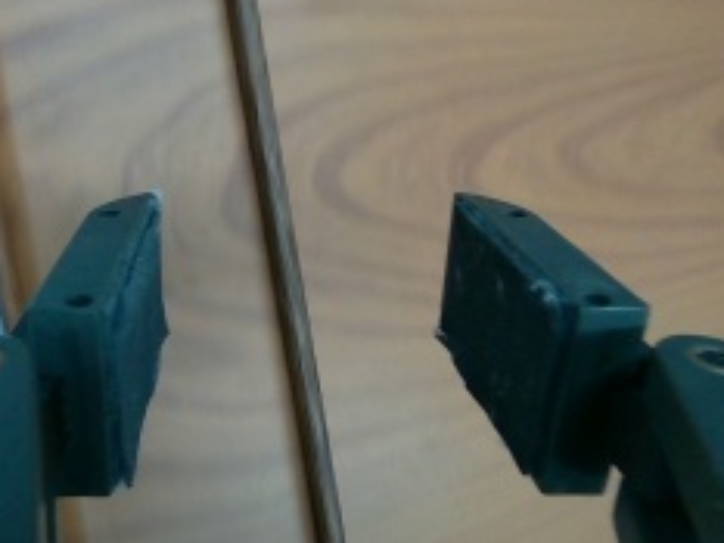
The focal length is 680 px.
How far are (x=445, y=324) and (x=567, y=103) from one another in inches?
5.47

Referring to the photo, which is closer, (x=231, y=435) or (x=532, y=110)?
(x=231, y=435)

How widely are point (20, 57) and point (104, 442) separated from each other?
9.2 cm

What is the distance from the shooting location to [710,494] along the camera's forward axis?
64mm

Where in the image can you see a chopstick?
(271, 249)

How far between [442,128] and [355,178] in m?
0.036

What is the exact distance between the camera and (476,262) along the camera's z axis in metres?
0.103

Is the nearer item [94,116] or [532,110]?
[94,116]

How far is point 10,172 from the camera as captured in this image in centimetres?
12.6

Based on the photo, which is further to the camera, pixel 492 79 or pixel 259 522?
pixel 492 79

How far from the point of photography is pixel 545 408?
87mm

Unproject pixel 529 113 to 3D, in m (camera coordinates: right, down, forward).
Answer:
(0.052, -0.050, 0.220)

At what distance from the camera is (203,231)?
150mm

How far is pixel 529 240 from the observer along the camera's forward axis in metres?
0.097

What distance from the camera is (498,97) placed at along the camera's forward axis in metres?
0.212

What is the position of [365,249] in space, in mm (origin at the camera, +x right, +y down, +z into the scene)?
(0, -6, 176)

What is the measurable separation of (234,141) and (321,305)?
0.148 feet

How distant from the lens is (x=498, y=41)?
0.216 m
